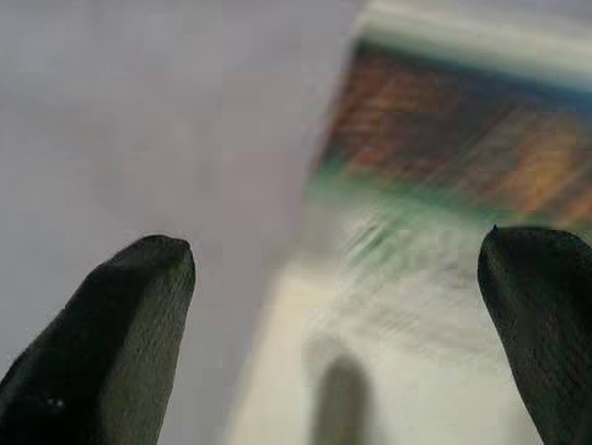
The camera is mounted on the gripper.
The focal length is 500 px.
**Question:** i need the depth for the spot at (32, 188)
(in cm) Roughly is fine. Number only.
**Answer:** 19

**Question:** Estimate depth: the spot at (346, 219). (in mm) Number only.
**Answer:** 187

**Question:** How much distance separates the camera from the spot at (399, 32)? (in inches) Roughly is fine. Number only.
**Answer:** 9

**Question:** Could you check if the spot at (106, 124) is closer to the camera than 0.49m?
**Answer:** Yes

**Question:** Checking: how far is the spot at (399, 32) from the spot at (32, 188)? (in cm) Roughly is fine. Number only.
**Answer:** 17

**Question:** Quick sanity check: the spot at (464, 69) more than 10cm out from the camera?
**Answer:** Yes

